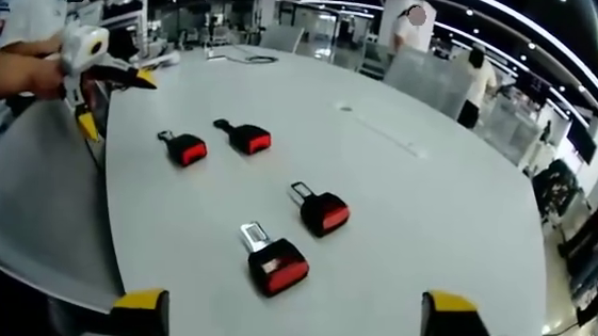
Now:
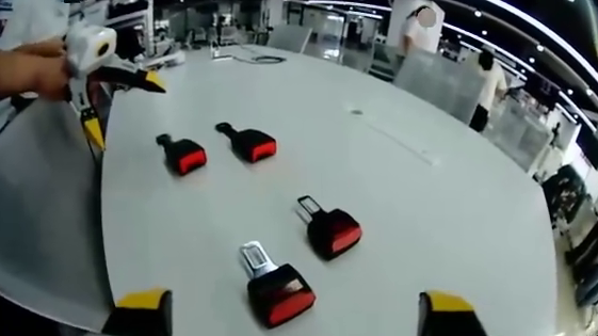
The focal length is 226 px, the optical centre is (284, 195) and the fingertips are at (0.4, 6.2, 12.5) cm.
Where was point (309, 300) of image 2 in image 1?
[304, 269]
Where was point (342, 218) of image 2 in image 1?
[332, 200]
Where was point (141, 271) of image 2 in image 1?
[147, 255]
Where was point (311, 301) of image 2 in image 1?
[306, 270]
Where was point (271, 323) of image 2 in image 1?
[269, 291]
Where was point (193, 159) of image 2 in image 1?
[195, 152]
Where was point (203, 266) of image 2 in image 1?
[205, 245]
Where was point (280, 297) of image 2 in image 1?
[278, 267]
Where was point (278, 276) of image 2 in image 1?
[276, 249]
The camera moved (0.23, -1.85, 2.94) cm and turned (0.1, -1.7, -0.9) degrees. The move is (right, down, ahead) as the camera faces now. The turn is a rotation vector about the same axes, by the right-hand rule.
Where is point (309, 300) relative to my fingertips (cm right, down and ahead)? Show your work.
Same point in image 1: (304, 269)
Lens distortion: too large to triangulate
Depth by eye: about 18.6 cm
Right of the camera: about 2.3 cm
Down from the camera: about 9.4 cm
From the fingertips = (right, down, depth) - fingertips = (2.3, 9.4, 18.6) - (0.4, 6.2, 12.5) = (1.9, 3.2, 6.1) cm
Between the fingers? no
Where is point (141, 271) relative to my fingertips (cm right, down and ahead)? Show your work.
Same point in image 1: (147, 255)
Lens distortion: too large to triangulate
Depth by eye: about 20.2 cm
Right of the camera: about -15.8 cm
Down from the camera: about 8.4 cm
From the fingertips = (right, down, depth) - fingertips = (-15.8, 8.4, 20.2) - (0.4, 6.2, 12.5) = (-16.2, 2.2, 7.7) cm
Between the fingers? no
